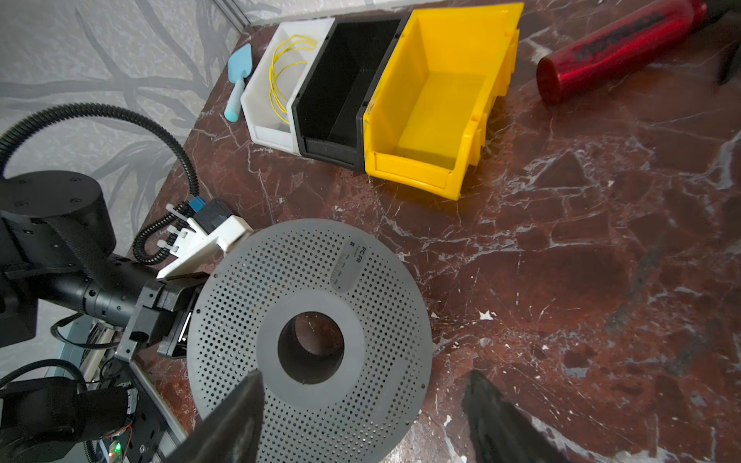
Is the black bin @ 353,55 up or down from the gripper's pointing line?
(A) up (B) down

A

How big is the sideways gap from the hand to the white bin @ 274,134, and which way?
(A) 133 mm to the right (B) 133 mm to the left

B

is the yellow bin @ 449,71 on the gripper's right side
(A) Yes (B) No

A

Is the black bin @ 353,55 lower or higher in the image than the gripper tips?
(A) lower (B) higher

B

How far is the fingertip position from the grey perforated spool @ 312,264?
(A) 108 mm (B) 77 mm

A

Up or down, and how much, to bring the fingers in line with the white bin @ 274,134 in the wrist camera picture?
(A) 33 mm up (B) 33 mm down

A

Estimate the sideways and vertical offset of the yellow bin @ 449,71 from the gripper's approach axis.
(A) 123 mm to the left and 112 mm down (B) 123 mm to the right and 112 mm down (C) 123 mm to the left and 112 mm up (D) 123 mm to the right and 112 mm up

D

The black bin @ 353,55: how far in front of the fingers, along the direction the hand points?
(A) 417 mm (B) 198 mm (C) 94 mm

A

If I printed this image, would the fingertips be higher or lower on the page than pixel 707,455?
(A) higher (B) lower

A

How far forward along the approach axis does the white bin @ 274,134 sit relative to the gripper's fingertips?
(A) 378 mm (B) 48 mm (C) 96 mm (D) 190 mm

A

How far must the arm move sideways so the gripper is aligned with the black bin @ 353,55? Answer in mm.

6 mm to the left

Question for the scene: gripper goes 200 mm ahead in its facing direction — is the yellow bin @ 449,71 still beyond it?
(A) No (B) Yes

B

